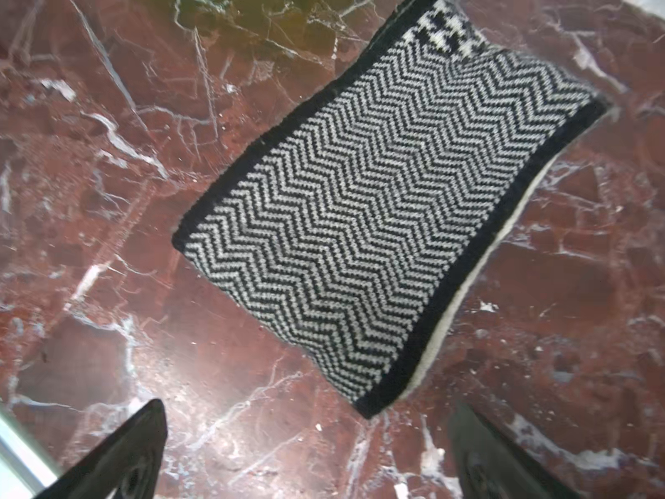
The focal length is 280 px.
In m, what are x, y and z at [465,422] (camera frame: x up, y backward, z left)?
(-0.051, -0.092, -0.041)

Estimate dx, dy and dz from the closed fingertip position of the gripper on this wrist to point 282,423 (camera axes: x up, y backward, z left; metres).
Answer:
(-0.082, -0.133, 0.034)

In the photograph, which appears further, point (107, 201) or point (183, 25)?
point (183, 25)

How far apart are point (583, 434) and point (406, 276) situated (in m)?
0.183

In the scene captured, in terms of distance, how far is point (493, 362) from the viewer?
0.256 metres

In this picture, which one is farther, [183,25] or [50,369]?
[183,25]

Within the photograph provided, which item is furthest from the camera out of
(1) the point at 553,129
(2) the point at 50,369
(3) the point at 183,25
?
(3) the point at 183,25

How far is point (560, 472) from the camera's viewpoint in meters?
0.241

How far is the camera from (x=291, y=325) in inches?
9.26

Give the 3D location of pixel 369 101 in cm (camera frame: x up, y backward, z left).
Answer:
(13.9, -28.9, -3.6)

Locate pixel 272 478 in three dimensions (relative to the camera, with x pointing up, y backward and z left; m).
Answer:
(-0.169, -0.218, 0.049)

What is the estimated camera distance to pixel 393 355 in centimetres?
22.9

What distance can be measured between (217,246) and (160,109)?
0.542 feet

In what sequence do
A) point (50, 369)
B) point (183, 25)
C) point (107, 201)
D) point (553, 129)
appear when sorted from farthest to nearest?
point (183, 25) → point (553, 129) → point (107, 201) → point (50, 369)

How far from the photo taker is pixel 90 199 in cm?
25.5

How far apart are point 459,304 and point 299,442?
0.585ft

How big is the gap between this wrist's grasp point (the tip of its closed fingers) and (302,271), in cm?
15.4

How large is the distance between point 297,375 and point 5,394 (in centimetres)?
25.0

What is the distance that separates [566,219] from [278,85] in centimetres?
31.9

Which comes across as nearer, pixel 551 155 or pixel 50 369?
pixel 50 369

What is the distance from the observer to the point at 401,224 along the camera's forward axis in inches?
10.36

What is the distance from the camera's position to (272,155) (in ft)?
0.885

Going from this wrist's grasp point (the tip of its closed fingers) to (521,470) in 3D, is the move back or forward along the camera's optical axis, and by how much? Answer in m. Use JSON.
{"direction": "back", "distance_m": 0.025}

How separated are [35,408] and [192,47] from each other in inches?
14.32

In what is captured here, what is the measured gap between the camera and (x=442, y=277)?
0.253m

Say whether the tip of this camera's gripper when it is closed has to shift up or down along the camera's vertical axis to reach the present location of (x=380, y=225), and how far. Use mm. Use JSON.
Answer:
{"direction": "up", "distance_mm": 71}

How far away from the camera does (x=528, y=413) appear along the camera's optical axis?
0.815 ft
